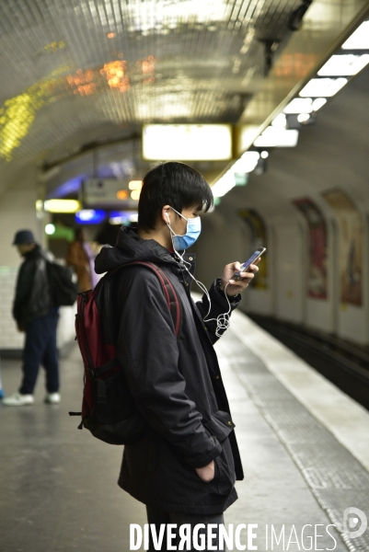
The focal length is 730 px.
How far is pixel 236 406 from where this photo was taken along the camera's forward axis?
22.5 ft

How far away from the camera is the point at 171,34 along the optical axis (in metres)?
7.59

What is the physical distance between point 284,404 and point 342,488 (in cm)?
249

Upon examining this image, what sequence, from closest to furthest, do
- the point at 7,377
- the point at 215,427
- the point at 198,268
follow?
the point at 215,427 → the point at 7,377 → the point at 198,268

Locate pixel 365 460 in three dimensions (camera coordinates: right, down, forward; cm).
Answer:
(121, 123, 486)

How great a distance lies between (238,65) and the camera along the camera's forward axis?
30.6 ft

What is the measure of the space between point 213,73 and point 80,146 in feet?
16.0

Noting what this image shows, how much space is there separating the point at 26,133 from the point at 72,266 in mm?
2122

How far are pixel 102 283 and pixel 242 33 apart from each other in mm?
6228

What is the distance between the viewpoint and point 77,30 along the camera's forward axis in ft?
21.9

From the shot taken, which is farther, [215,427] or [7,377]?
[7,377]

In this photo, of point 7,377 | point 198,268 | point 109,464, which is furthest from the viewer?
point 198,268

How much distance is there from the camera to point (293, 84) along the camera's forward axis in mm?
6105

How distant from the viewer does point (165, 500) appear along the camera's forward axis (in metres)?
2.16

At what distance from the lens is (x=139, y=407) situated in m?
2.10

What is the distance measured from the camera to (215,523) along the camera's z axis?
2170 mm

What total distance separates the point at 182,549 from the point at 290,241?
19553 mm

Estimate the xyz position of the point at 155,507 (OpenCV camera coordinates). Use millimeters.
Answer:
(-89, 698, 2201)

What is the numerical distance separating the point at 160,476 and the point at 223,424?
0.81 feet

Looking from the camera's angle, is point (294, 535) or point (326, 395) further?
point (326, 395)

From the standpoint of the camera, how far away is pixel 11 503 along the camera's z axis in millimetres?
4125

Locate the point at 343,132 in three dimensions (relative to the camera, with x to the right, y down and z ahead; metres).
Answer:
(2.40, -2.16, 11.01)

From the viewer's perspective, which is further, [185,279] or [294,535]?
[294,535]
